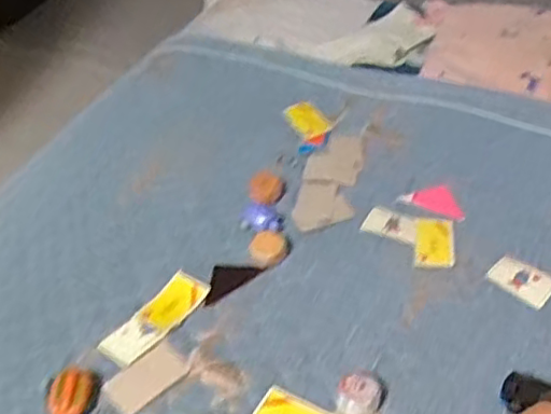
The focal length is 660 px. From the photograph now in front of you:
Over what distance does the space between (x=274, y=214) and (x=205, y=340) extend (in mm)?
145

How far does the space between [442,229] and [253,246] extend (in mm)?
186

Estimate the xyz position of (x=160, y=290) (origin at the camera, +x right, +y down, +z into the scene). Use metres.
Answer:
(-0.099, 0.073, 0.611)

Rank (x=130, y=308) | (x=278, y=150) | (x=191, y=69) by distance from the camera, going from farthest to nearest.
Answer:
(x=191, y=69) > (x=278, y=150) > (x=130, y=308)

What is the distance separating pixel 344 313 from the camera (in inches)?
23.26

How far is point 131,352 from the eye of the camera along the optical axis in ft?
1.888

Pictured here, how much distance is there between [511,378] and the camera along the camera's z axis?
51.0 centimetres

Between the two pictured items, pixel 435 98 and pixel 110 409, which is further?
pixel 435 98

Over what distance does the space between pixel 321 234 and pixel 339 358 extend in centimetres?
13.9

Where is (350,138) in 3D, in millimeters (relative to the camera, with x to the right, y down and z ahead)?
(88, -80, 773)

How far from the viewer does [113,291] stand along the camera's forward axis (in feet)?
2.059

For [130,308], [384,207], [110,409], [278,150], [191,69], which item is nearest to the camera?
[110,409]

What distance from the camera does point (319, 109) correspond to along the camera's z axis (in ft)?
2.641

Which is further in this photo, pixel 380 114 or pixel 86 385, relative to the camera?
pixel 380 114

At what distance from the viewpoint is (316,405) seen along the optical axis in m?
0.525

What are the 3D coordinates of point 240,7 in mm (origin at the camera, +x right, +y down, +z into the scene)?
(-50, -299, 1009)

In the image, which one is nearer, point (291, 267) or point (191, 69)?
point (291, 267)

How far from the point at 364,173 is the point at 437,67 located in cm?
20.7

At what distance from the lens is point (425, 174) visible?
27.97 inches

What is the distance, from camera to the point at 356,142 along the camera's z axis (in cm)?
76.6

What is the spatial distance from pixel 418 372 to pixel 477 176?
0.815 ft

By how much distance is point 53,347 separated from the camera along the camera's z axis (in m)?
0.588

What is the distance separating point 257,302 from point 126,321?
11.1cm
